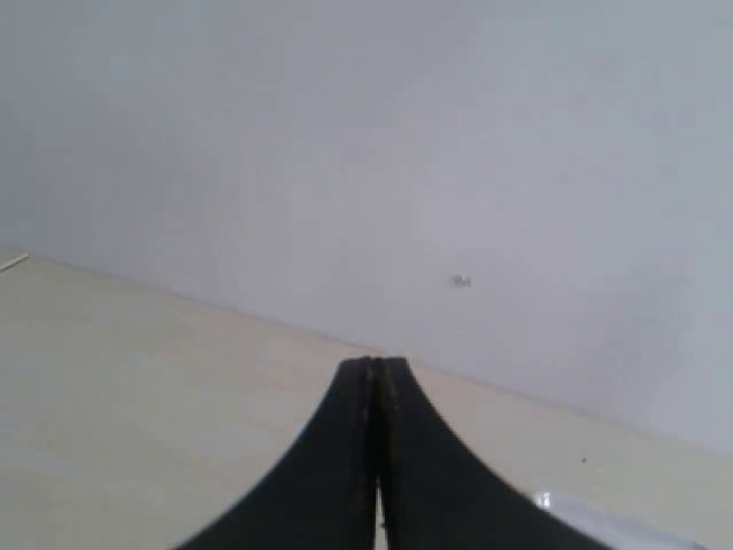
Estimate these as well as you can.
What is the distance between the camera and pixel (294,86)? (in millimetres)
Answer: 597
What is the distance between the camera and pixel (494,84)? (in millimetres)
Answer: 593
What is the distance between the camera and pixel (32,427)? (in millimetres)
Answer: 425
What is the distance between the camera and pixel (308,468)? (in millimetres)
Answer: 77
What is the distance between the camera and pixel (722,348)? (in millimetres)
Answer: 687
What is the distance between the camera and pixel (670,188)? (in millimetres)
Answer: 622
What's the depth of pixel (668,260) in this frame? (in millimetres)
Answer: 652
